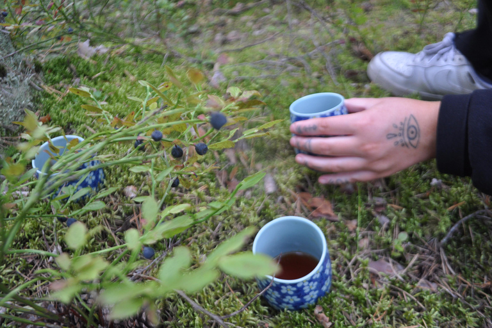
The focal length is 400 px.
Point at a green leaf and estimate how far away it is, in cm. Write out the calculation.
Position in the image: (248, 265)
Edges: (218, 264), (278, 266)
Size in the image = √((278 − 218)² + (266 − 264)²) = 60 px
Actual size ≈ 2.7 cm
Distance from the camera = focal length × actual size / size in the image = 400 × 2.7 / 60 = 18.0 cm
